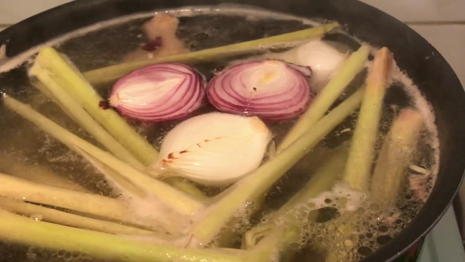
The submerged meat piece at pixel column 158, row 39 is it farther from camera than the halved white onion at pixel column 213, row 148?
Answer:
Yes.
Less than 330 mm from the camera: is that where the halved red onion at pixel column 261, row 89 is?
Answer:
No.
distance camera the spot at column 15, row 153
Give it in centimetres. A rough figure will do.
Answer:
47 cm.
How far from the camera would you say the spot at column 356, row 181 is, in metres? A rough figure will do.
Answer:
0.43 m.
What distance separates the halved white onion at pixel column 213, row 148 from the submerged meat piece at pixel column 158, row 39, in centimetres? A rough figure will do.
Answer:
14 cm.
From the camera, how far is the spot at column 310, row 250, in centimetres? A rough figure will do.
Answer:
41 cm.
